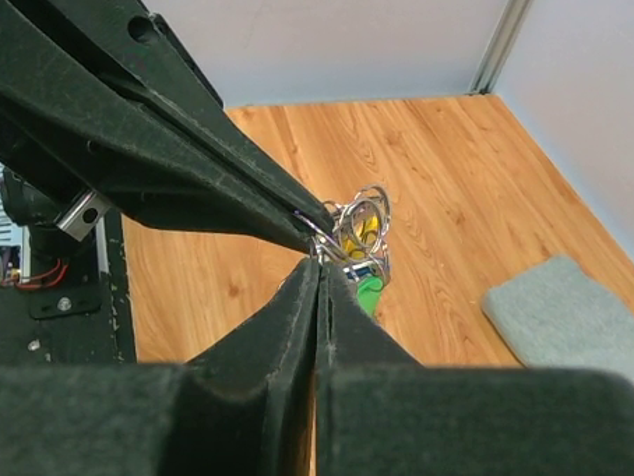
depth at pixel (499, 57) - 102 centimeters
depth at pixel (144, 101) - 16 centimeters
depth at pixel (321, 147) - 85 centimeters
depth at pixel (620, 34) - 77 centimeters
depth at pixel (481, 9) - 94 centimeters
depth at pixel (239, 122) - 85 centimeters
